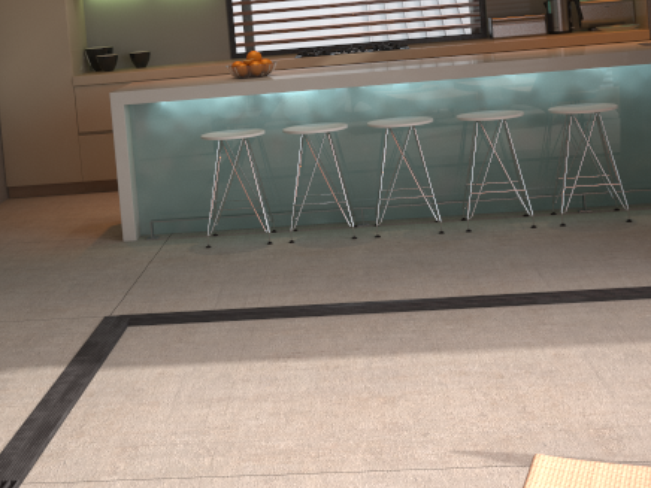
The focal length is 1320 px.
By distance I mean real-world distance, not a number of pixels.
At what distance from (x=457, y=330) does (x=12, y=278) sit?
8.80ft

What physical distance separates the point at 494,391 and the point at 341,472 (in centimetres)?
88

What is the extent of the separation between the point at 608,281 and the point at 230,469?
8.42 feet

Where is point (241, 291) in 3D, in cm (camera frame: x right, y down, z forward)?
(-41, 23, 640)

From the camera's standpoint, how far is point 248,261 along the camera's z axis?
7070 mm

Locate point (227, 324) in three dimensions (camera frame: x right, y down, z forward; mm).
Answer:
(-433, 352, 5884)

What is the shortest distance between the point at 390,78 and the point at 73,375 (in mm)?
3188

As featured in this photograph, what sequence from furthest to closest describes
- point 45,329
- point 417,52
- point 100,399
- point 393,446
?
1. point 417,52
2. point 45,329
3. point 100,399
4. point 393,446

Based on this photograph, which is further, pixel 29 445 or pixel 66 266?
pixel 66 266

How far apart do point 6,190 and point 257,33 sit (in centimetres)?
233

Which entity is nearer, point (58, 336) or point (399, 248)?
point (58, 336)

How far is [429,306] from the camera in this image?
590 cm

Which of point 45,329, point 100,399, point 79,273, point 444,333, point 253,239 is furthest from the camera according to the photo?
point 253,239

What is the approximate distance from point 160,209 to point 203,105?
70cm

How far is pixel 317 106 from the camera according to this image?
7872 millimetres

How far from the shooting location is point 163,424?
461 cm

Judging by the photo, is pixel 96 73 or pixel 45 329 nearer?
pixel 45 329

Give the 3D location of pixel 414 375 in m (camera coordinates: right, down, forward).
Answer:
(0.32, 0.47, 4.99)

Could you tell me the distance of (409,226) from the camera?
7750 mm

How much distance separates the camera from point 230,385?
500 centimetres

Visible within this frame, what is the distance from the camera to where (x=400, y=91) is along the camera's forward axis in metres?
7.84

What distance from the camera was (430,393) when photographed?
15.7ft

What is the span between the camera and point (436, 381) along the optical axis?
4906 mm
